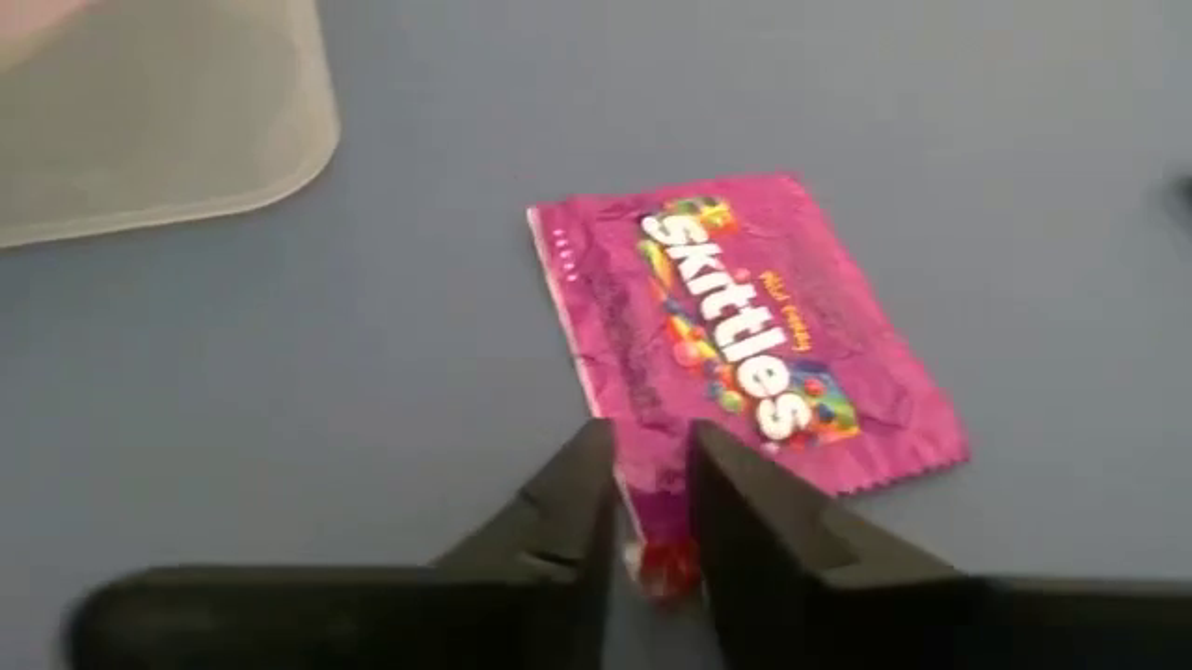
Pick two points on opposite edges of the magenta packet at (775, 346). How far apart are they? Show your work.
True size ≈ 6.0 cm
Opposite edges: (590, 405), (881, 314)
Apparent size = √((881 - 590)² + (405 - 314)²) = 305 px
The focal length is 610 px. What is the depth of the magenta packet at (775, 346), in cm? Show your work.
Depth = focal length · true size / apparent size = 610 · 6.0 / 305 = 12.0 cm
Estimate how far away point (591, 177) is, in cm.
13.4
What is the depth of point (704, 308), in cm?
11.1
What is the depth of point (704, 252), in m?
0.118
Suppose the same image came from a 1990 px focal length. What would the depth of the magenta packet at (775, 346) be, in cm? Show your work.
Depth = focal length · true size / apparent size = 1990 · 6.0 / 305 = 39.1 cm
